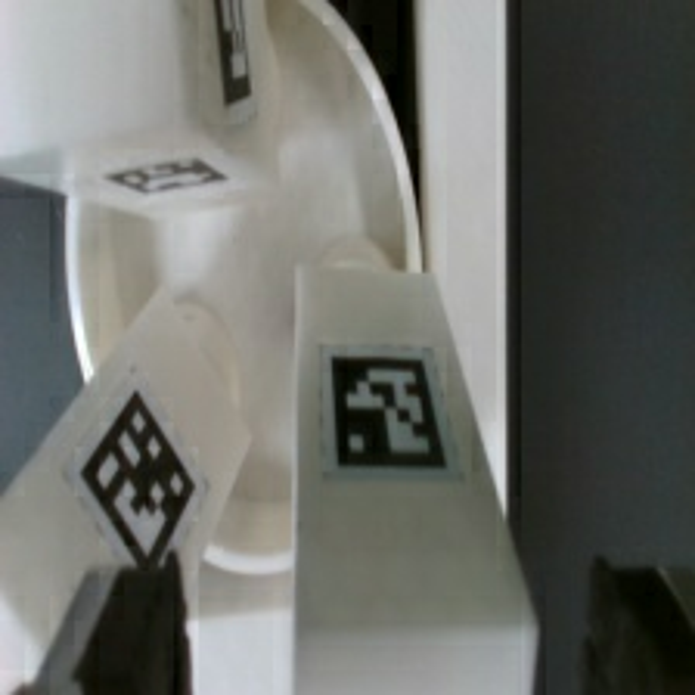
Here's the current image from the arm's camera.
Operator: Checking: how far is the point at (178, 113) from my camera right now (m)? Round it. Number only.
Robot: 0.07
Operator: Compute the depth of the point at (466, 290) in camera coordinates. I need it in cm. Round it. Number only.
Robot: 14
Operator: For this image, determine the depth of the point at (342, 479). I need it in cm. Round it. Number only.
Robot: 9
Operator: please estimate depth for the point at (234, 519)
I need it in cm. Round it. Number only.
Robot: 17
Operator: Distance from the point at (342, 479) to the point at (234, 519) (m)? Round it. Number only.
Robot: 0.09
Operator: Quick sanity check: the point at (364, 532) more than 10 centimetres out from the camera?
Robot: nope
